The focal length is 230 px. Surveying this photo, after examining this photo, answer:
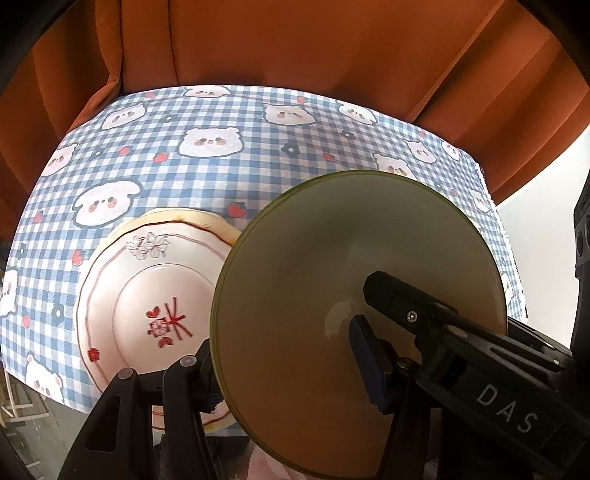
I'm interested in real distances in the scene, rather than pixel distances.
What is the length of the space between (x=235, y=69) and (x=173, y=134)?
21.5 centimetres

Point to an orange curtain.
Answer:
[295,44]

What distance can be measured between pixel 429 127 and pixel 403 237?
635mm

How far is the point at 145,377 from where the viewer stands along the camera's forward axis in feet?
0.211

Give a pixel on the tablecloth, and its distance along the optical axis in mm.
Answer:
[257, 155], 308 mm

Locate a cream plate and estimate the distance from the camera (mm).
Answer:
[207, 221], 202 mm

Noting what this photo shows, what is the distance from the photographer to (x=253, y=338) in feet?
0.275

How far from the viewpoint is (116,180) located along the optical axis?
0.766ft

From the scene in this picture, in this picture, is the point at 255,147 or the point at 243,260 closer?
the point at 243,260

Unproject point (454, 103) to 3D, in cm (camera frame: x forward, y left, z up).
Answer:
(39.9, -43.3, 42.6)

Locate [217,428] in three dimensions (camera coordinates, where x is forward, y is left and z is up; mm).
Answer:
(135, 64, -135)

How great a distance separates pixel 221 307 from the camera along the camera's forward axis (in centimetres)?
7.3

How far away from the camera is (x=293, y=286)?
102 millimetres

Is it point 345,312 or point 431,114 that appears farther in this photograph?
point 431,114

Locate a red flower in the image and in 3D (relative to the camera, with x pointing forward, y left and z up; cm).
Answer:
(159,327), at (16.9, 12.3, -6.2)

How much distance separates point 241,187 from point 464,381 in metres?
0.293

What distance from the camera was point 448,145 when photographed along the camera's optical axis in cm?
51.3

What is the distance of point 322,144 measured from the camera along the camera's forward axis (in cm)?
35.5

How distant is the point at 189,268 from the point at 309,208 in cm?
14.8

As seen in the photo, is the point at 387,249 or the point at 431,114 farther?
the point at 431,114

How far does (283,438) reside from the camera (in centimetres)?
6.6
